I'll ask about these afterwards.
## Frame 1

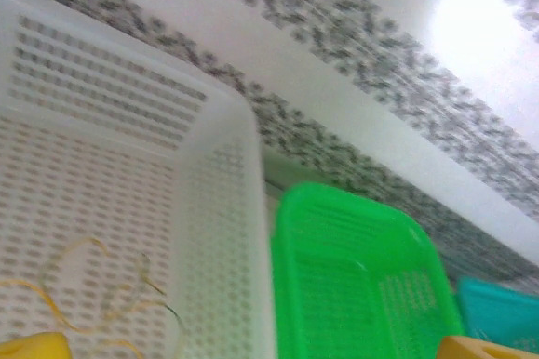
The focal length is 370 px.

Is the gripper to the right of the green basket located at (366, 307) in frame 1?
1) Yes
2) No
2) No
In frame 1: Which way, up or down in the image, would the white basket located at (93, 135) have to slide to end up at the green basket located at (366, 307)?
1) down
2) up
1) down
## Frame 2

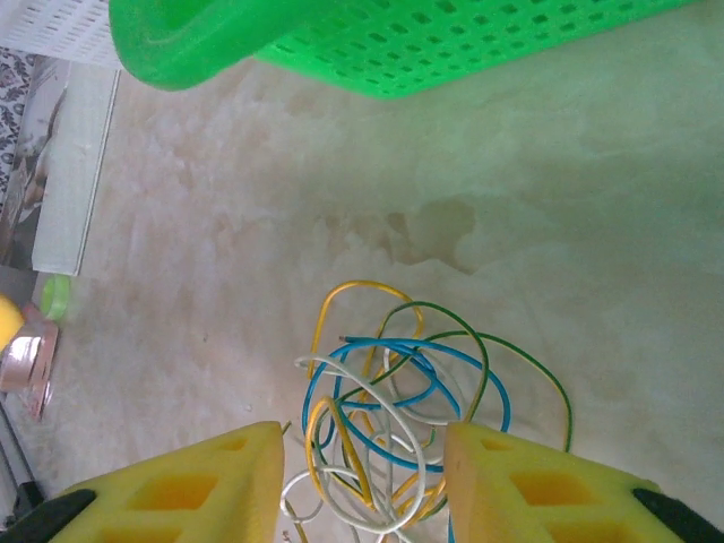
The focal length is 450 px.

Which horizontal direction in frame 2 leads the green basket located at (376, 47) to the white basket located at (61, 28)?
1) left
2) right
1) left
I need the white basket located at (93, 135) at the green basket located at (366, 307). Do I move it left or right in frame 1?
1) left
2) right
2) right
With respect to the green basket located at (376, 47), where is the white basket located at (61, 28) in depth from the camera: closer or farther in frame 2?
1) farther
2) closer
1) farther
